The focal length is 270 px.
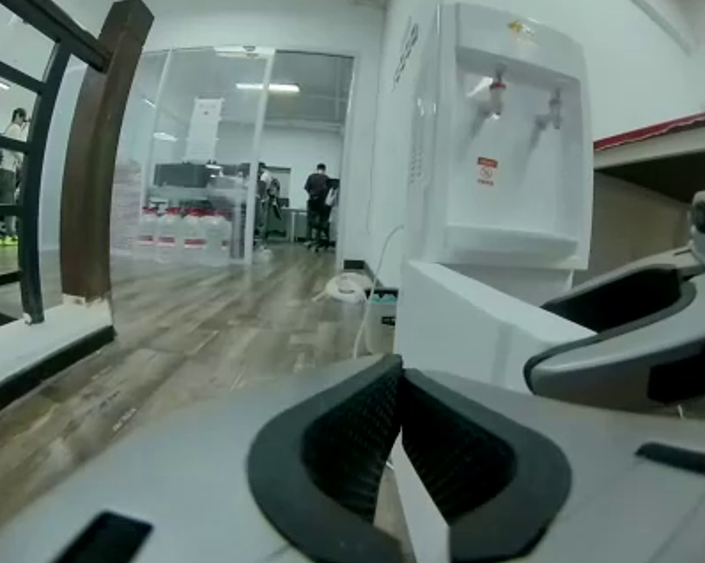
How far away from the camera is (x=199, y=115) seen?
243.9cm

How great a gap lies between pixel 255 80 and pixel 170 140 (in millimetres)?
1164

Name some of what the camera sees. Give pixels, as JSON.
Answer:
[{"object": "door", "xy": [470, 319]}, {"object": "dark post", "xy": [94, 151]}]

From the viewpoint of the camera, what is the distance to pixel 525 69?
0.293 m

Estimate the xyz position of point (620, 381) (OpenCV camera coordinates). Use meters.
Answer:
(0.104, 0.046, 0.074)

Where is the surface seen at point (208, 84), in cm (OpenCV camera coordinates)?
(-171.9, -211.7, 238.6)

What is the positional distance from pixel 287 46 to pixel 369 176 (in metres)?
1.783

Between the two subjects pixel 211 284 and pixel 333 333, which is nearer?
pixel 333 333

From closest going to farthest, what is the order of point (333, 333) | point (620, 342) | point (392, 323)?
point (620, 342) → point (392, 323) → point (333, 333)

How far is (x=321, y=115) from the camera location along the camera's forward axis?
396.2 cm

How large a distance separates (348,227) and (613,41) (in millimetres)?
2572

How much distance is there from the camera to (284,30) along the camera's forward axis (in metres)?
2.237

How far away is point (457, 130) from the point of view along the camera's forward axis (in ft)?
1.133

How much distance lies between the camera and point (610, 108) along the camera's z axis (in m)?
0.694

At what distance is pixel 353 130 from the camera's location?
251.8 cm

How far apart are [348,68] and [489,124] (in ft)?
11.107

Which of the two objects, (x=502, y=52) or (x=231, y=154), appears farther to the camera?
(x=231, y=154)

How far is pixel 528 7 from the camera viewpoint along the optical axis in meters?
0.598
